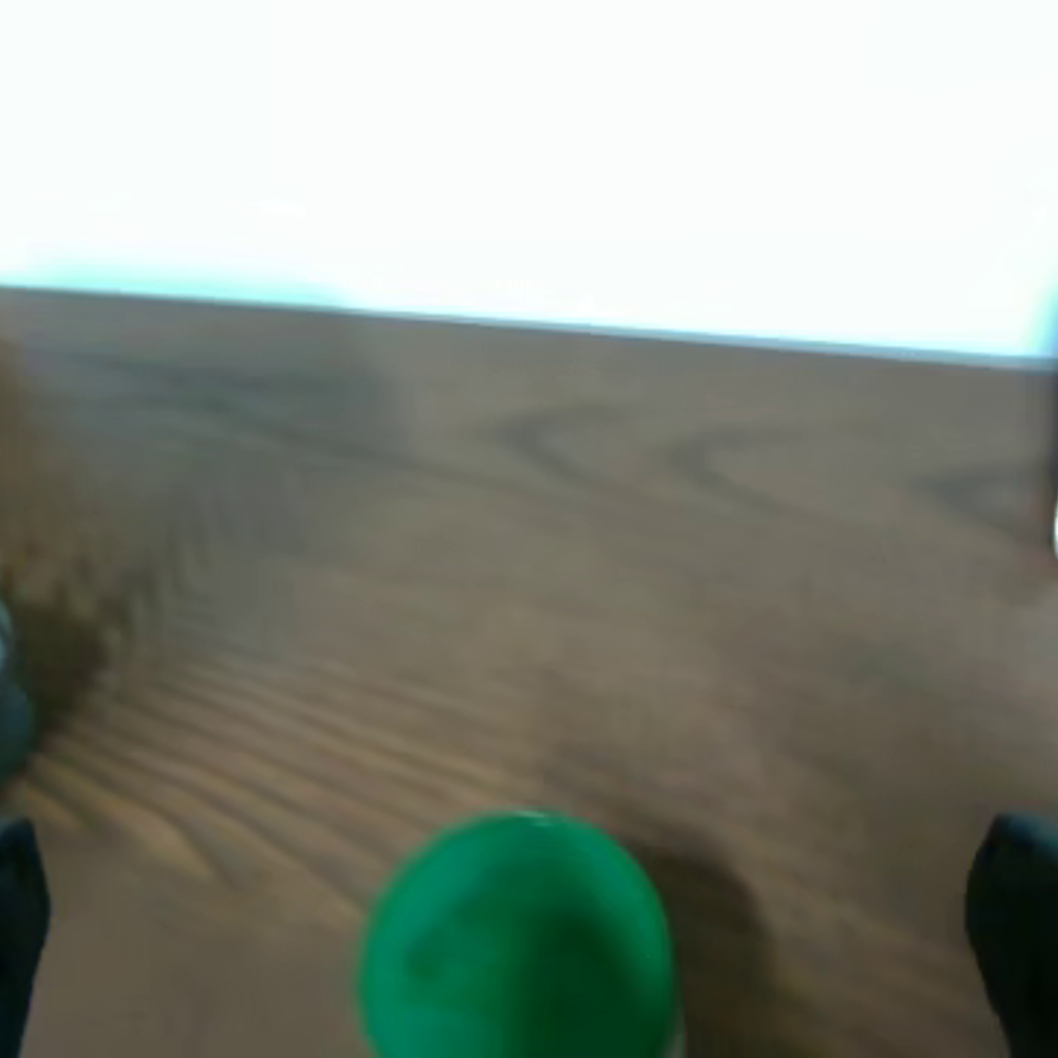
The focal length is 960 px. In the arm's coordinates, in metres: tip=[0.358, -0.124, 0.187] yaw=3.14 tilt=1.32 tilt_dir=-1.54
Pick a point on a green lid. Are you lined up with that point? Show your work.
Green lid: at (518, 953)
Spot straight below the gripper: below the picture
Offset right in the picture ≈ -0.008 m
Offset up in the picture ≈ 0.040 m
Picture right, in the arm's axes = (cos(yaw), sin(yaw)) = (cos(3.14), sin(3.14)) = (-1.000, 0.002)
Picture up, in the arm's axes = (-sin(yaw), cos(yaw)) = (-0.002, -1.000)
Move = offset right × picture right + offset up × picture up = -0.008 × (-1.000, 0.002) + 0.040 × (-0.002, -1.000) = (0.008, -0.040) m
Goal = tip + move = (0.358, -0.124) + (0.008, -0.040) = (0.366, -0.164) m
Length of the move = √(0.008² + (-0.040)²) = 0.041 m
Lined up (within 0.02 m)? 0.041 ≥ 0.02, so no
